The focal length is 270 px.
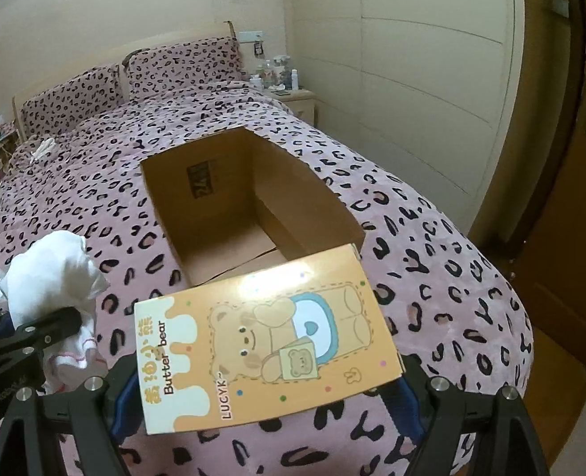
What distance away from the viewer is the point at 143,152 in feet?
2.39

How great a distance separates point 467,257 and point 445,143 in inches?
27.31

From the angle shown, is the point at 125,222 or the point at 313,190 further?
the point at 125,222

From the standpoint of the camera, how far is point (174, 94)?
1277 millimetres

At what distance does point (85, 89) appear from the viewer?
1117 mm

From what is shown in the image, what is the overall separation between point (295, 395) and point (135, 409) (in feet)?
0.18

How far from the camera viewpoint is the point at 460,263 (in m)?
0.41

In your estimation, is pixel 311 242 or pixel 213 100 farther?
pixel 213 100

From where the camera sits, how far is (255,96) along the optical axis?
1.07 m

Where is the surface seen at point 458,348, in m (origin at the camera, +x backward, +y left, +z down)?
(-0.298, -0.228, 0.145)

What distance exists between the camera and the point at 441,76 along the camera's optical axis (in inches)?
30.58

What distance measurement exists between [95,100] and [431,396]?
1.91m

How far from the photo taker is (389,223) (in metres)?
0.45

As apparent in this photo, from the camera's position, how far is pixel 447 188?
97.4 cm

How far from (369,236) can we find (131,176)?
1.919ft

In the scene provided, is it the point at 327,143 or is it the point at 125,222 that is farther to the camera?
the point at 327,143

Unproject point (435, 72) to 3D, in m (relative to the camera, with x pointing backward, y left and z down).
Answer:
(-0.789, -0.557, -0.625)

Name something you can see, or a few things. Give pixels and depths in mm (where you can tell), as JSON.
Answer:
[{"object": "orange bear-print box", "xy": [271, 335], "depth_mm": 72}, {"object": "wooden door", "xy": [582, 210]}, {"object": "nightstand", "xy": [294, 99], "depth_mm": 1618}, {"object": "cardboard box", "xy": [253, 206], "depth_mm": 412}]
